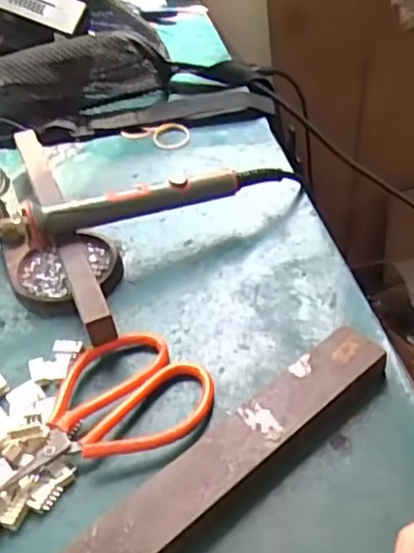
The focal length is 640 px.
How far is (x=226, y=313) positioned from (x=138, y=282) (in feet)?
0.219

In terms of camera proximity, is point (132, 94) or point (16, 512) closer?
point (16, 512)

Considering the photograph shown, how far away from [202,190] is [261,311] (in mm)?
94

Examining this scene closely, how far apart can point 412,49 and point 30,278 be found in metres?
0.655

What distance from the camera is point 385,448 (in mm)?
309

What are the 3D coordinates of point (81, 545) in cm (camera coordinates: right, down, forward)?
(-5.3, 11.5, 27.6)

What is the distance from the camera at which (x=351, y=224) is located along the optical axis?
0.980 meters

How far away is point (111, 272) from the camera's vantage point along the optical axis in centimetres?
42.4

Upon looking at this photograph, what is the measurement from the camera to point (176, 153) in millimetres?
521

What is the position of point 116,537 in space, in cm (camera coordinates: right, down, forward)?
(-3.8, 11.2, 27.7)

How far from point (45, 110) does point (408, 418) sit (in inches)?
16.10

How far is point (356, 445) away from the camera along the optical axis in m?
0.311

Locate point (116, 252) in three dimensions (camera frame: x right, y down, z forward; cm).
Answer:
(-5.9, -1.6, 43.6)

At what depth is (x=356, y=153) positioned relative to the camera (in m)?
0.846

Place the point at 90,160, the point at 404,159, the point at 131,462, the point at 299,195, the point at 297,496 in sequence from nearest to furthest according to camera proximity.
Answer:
the point at 297,496
the point at 131,462
the point at 299,195
the point at 90,160
the point at 404,159

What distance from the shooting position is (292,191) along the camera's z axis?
477mm

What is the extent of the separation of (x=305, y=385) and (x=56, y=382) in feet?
0.457

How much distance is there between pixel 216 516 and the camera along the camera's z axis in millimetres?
284

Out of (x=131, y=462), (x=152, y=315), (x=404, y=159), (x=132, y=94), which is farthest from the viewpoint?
(x=404, y=159)

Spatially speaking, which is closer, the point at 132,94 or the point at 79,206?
the point at 79,206

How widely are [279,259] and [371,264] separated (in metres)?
0.703

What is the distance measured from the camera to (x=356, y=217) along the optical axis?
969mm

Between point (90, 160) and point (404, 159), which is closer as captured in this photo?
point (90, 160)
